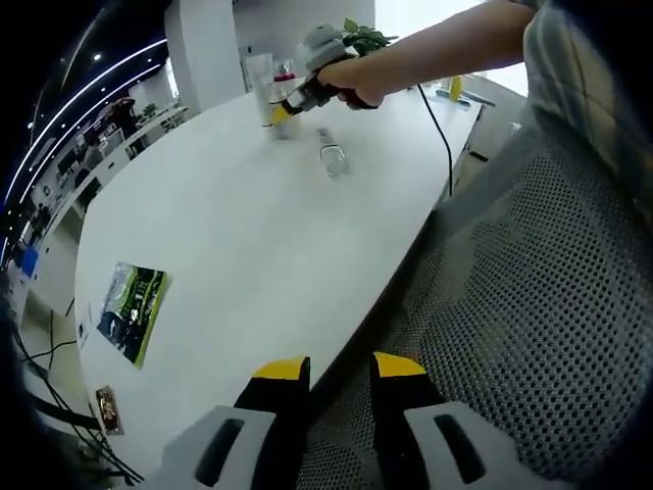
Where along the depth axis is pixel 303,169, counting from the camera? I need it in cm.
roughly 29.0 centimeters

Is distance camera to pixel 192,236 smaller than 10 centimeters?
no

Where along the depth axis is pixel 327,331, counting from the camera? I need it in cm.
roughly 16.0 centimeters

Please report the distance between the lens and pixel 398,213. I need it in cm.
roughly 22.9 centimeters

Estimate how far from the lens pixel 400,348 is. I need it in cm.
roughly 15.0 centimeters

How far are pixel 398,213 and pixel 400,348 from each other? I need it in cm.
roughly 14.4 centimeters

